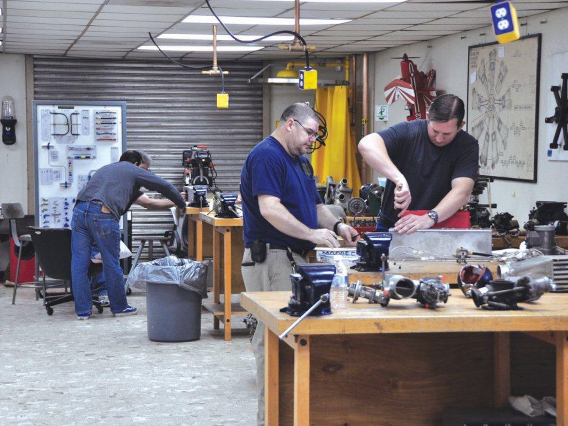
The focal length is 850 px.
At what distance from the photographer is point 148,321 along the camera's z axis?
6.56 m

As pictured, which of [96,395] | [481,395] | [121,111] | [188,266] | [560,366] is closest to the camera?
[560,366]

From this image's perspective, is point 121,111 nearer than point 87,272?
No

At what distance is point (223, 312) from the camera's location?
6761 millimetres

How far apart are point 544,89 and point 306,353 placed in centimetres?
472

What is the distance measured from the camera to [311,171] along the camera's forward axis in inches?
175

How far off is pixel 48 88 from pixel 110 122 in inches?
67.1

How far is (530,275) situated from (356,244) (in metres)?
1.45

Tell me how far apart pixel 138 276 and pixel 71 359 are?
76cm

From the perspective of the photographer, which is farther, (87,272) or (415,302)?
(87,272)

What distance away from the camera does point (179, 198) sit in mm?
7432

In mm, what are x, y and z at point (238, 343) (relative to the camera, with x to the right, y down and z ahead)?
(-344, 992, 6453)

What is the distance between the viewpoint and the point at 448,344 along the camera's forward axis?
10.5 feet

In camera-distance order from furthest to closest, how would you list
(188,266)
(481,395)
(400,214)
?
(188,266)
(400,214)
(481,395)

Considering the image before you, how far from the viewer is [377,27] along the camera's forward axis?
7822mm

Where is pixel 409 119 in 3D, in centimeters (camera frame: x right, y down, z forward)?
(128, -95, 866)

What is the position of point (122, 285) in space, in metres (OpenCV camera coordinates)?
(-1.42, 0.64, 7.52)

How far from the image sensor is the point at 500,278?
2.95 metres

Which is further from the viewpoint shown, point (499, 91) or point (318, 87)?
point (318, 87)

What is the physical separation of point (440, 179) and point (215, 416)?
1.76m

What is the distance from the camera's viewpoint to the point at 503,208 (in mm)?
7300

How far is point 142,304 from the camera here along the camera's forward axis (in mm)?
8342

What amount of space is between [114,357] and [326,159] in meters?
4.89
